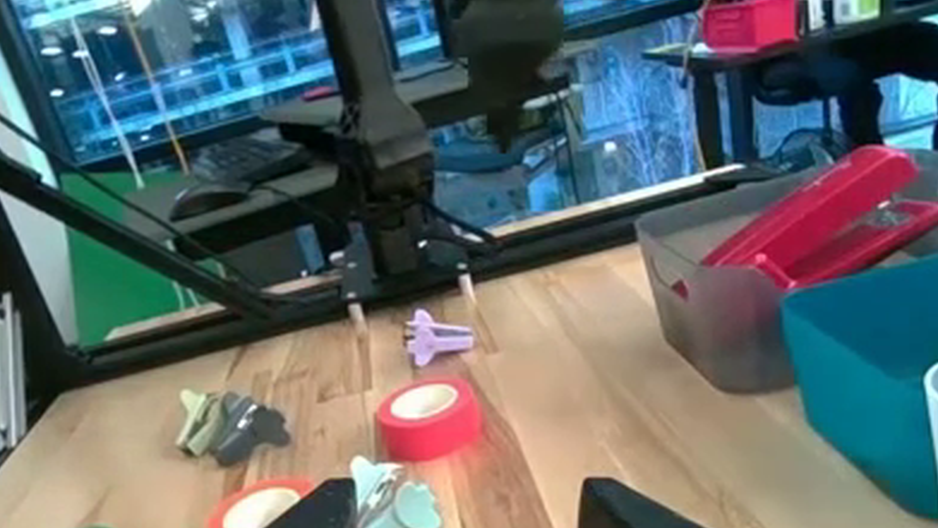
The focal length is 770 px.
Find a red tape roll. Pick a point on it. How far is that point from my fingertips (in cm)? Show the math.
Where the fingertips would meet: pixel (481, 507), depth ≈ 10.9 cm
Red tape roll: pixel (430, 411), depth ≈ 49.1 cm
Forward = object depth - fingertip depth = 49.1 - 10.9 = 38.2 cm
Right of the fingertips ≈ 0.5 cm
Down from the fingertips ≈ 0.4 cm
Distance = √(forward² + right² + down²) = √(38.2² + 0.5² + 0.4²) = 38.2 cm
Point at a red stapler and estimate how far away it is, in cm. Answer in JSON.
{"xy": [836, 226], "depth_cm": 47.7}
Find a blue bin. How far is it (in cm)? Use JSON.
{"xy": [884, 322], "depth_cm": 40.1}
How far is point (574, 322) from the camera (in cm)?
61.2
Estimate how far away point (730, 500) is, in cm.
36.9
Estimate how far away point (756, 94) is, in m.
2.570
